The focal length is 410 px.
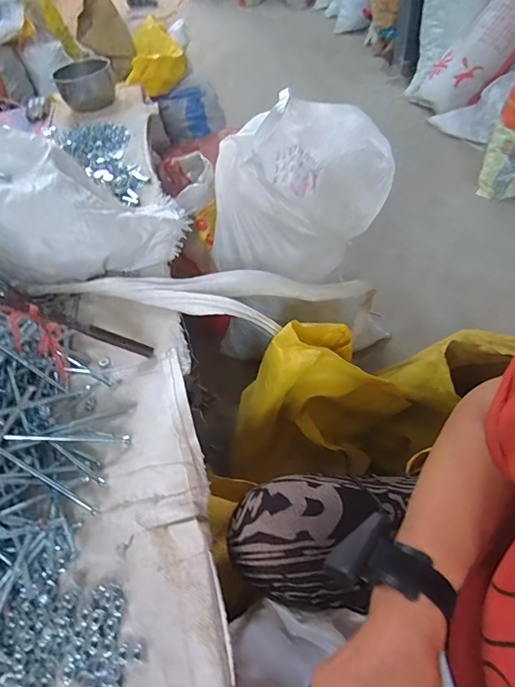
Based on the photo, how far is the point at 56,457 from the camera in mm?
489

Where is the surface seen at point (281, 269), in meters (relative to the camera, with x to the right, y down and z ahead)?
(0.051, -0.154, 0.867)

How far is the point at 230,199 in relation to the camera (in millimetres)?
833

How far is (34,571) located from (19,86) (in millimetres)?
2371

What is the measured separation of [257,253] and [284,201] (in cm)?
11.8

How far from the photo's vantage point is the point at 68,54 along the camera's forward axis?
2060 millimetres

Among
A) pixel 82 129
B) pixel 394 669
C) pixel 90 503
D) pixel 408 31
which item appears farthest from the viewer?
pixel 408 31

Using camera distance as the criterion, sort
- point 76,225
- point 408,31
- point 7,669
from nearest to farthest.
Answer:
point 7,669
point 76,225
point 408,31

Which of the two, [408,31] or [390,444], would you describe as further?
[408,31]

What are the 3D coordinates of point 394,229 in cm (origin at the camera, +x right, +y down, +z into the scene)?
(44.8, -37.2, 135.5)

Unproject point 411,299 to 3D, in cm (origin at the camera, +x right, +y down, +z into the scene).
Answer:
(45.7, -13.0, 123.5)

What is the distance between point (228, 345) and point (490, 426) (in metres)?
0.87

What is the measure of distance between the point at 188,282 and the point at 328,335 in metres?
0.25

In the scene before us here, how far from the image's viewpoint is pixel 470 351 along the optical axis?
579mm

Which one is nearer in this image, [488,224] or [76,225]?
[76,225]

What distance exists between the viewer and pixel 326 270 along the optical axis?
87.4 centimetres

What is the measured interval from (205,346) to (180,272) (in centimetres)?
21.2

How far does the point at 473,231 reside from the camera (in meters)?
1.34

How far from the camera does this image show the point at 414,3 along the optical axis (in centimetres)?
170.4

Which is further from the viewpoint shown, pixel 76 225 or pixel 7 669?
pixel 76 225

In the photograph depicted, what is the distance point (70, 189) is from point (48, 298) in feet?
0.58

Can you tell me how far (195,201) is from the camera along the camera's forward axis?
1026 mm

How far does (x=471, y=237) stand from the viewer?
4.398 ft
